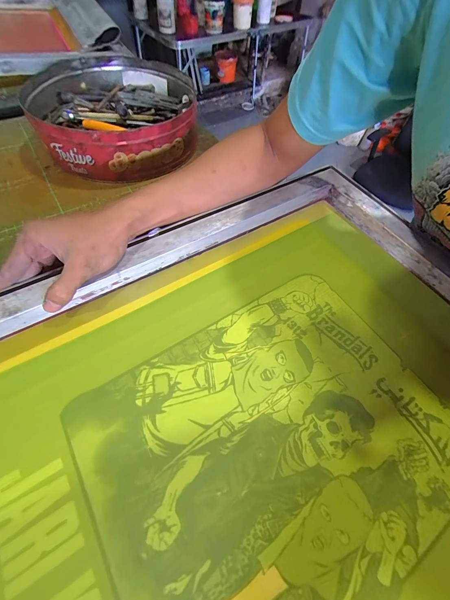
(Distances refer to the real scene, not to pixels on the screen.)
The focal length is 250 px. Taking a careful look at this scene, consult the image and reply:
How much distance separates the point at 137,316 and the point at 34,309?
9.9 centimetres

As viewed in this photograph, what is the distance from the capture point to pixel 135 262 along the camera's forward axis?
28.3 centimetres

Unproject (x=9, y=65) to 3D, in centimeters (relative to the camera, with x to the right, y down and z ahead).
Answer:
(-39.9, -43.5, 45.8)

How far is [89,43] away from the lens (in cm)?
55.1

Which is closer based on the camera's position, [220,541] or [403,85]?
[220,541]

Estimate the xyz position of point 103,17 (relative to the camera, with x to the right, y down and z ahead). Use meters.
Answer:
(-0.269, -0.629, 0.549)

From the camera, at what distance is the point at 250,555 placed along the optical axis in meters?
0.186

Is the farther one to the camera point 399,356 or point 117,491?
point 399,356

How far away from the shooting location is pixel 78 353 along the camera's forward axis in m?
0.252

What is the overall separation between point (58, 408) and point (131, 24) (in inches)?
102.06

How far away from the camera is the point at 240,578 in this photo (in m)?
0.179

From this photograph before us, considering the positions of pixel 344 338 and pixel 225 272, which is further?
pixel 225 272

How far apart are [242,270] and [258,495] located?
229 mm

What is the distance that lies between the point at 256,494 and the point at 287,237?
296 mm

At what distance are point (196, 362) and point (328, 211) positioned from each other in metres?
0.304

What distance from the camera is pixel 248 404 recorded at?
0.239m

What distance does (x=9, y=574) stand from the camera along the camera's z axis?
0.567 feet

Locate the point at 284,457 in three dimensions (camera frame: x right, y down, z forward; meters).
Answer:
(0.053, 0.139, 0.218)

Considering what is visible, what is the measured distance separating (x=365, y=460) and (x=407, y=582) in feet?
0.249

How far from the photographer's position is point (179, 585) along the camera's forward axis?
17.5 centimetres

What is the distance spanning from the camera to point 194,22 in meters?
1.543

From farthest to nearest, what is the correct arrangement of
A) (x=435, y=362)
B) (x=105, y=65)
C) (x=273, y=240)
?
(x=105, y=65) → (x=273, y=240) → (x=435, y=362)

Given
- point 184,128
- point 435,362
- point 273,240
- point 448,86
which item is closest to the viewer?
point 448,86
